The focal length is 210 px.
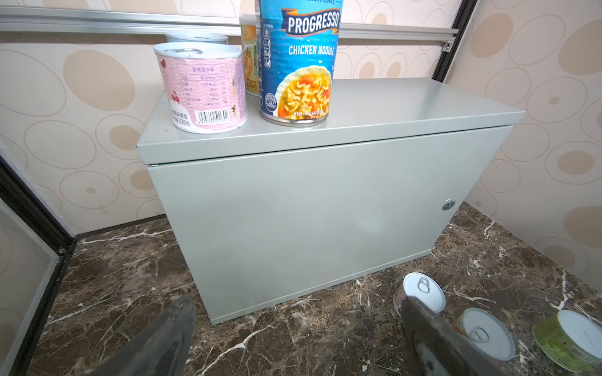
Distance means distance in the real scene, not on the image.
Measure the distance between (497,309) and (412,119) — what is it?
46.7 cm

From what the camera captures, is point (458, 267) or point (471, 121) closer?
point (471, 121)

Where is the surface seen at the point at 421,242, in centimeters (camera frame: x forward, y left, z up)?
(48.9, -28.7, -12.0)

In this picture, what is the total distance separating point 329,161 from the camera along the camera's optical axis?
26.0cm

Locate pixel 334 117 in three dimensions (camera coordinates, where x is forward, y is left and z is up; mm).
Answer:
(256, -43, 81)

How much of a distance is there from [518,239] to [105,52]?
3.577ft

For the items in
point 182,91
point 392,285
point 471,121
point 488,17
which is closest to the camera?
point 182,91

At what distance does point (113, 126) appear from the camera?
1.510ft

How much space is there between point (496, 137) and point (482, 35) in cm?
54.0

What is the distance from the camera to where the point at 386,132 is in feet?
0.86

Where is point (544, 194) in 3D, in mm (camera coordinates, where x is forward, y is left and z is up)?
(597, -704, -18)

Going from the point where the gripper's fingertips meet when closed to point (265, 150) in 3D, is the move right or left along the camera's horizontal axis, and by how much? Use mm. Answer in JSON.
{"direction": "left", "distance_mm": 34}

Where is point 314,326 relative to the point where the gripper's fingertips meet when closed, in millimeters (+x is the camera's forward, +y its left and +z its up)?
(310, -32, -198)

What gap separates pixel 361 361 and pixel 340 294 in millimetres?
112

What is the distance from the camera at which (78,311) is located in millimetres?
398

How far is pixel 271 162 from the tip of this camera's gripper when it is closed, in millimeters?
163

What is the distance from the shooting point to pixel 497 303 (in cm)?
46.0

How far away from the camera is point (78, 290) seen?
0.42m

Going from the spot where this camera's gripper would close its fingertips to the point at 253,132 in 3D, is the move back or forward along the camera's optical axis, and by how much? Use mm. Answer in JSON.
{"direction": "forward", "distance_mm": 118}

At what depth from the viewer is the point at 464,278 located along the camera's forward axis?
50.0 centimetres

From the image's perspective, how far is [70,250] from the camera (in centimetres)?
50.1

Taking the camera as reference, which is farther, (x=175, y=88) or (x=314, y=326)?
(x=314, y=326)

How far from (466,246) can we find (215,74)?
0.71 meters

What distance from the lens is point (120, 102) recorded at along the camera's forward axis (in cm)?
44.4

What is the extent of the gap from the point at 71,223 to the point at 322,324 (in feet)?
2.15

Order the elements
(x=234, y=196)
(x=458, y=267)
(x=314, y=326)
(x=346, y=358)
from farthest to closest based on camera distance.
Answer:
(x=458, y=267)
(x=314, y=326)
(x=346, y=358)
(x=234, y=196)

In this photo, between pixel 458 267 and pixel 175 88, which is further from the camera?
pixel 458 267
